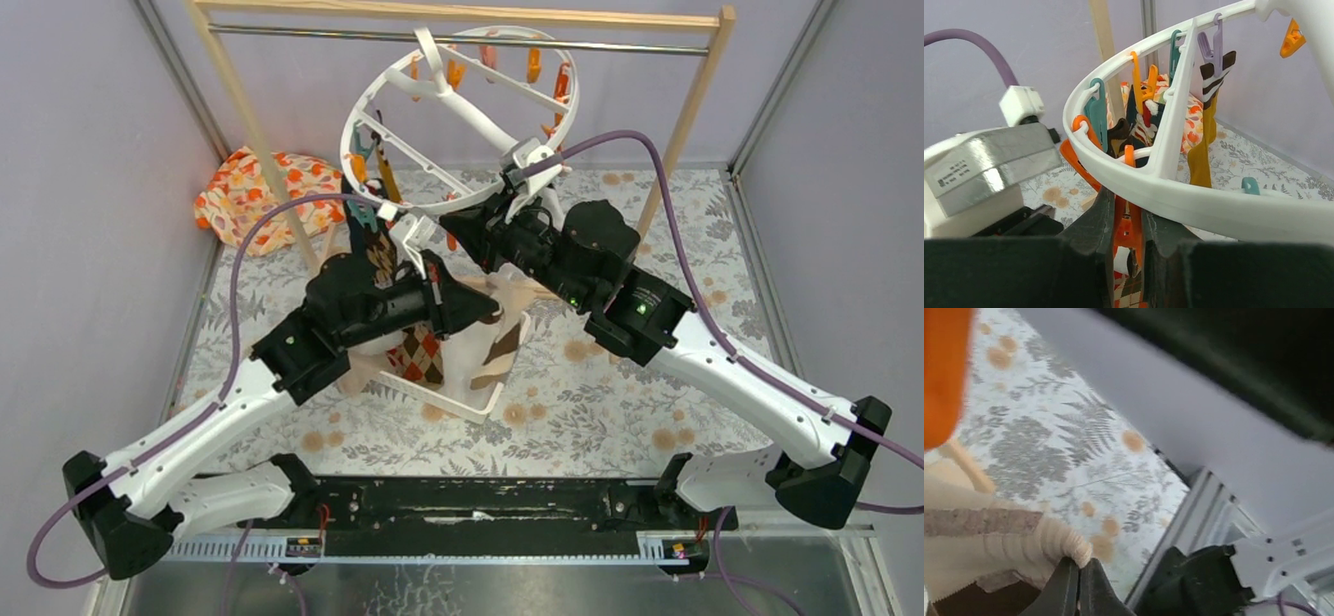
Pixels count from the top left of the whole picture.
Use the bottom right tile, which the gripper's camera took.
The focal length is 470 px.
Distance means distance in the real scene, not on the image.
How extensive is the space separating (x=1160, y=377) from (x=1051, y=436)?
0.763ft

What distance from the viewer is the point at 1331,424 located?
78mm

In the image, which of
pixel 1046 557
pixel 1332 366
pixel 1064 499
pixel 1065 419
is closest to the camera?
pixel 1332 366

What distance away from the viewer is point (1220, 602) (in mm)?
485

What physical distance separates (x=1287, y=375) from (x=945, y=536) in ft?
0.394

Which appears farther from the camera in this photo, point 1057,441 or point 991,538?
point 1057,441

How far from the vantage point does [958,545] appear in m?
0.148

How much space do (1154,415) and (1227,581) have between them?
15.59 inches

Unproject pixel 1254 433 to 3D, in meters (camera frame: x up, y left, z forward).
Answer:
(0.043, -0.199, 0.772)

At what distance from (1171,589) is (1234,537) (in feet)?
0.858

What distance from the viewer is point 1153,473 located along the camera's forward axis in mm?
738

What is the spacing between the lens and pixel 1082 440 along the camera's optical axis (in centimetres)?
67.7

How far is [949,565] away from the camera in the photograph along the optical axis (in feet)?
0.496

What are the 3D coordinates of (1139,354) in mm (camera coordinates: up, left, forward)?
(172, -14, 771)

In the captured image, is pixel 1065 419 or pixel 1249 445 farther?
pixel 1249 445

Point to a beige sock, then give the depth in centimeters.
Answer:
(985, 537), 14.5 centimeters

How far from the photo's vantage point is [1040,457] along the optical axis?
60.8 cm

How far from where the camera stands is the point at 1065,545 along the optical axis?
13.5 cm
